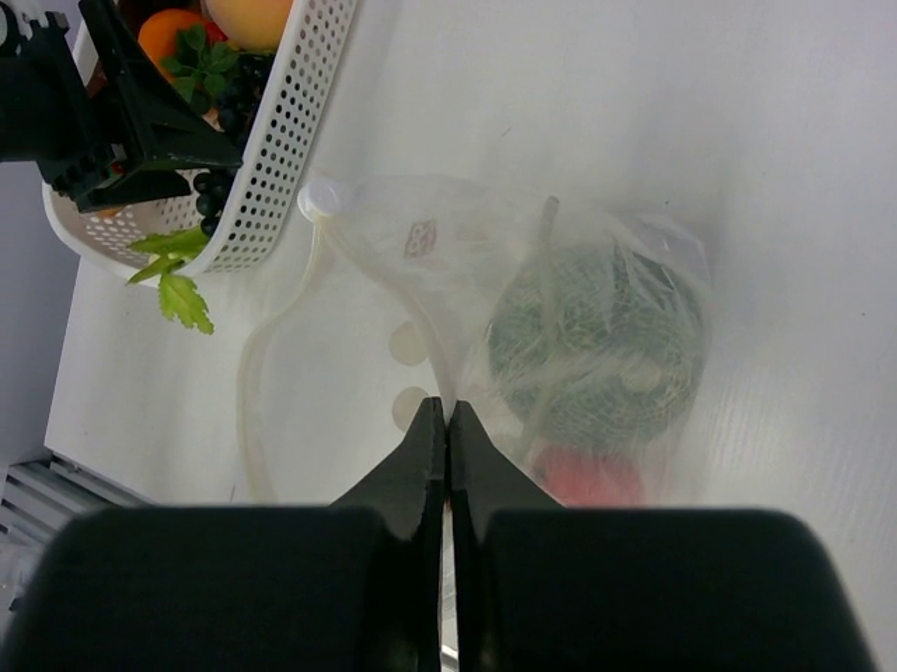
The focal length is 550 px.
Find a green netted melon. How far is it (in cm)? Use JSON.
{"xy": [599, 325], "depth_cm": 37.7}
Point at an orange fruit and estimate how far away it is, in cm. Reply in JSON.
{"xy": [160, 28], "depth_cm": 45.6}
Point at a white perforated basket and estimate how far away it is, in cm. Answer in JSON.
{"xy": [316, 34], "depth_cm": 42.3}
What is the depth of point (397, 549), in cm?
4.4
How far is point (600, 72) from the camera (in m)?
0.392
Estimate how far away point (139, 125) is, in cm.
31.7
